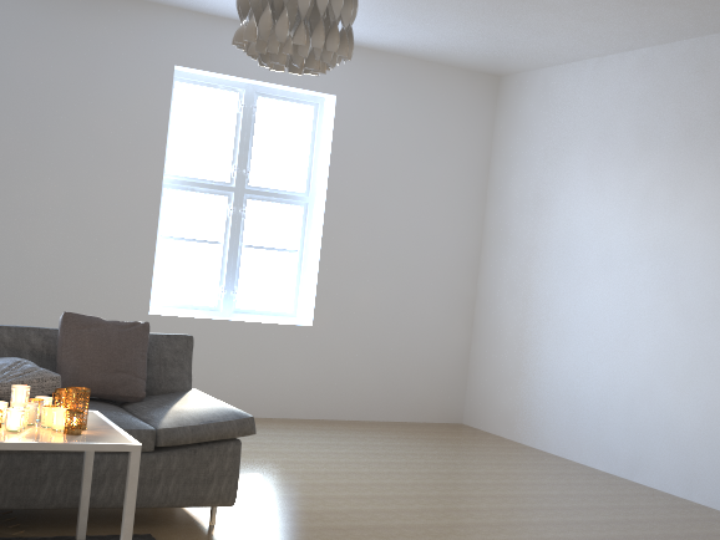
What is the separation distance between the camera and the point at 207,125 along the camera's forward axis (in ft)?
26.5

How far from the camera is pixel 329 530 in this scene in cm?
486

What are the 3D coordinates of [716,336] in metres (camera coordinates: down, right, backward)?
(0.39, 2.07, -6.26)

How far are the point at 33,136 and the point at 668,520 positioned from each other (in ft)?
15.2

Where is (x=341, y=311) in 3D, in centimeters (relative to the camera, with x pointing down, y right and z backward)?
(31, -13, -830)

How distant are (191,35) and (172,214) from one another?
1258 mm

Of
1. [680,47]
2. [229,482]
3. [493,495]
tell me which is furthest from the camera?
[680,47]

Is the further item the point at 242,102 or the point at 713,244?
the point at 242,102

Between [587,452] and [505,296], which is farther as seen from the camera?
[505,296]

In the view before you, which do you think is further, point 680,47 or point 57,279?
point 57,279

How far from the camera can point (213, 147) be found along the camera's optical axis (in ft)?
26.6

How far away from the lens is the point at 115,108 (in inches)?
297

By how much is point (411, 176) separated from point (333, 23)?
5135 millimetres

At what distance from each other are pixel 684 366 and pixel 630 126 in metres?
1.69

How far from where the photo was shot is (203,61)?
7783 millimetres

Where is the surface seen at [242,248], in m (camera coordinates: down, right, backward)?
(-0.16, -0.85, -8.20)

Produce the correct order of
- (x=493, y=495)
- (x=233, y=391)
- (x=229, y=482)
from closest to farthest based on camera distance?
(x=229, y=482) < (x=493, y=495) < (x=233, y=391)

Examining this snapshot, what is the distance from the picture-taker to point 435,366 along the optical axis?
8.65 m

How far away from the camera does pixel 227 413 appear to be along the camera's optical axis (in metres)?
4.78

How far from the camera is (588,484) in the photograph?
6.56 meters

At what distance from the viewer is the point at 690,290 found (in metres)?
6.50

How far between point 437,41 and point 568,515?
3600 millimetres

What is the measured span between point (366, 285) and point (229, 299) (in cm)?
102
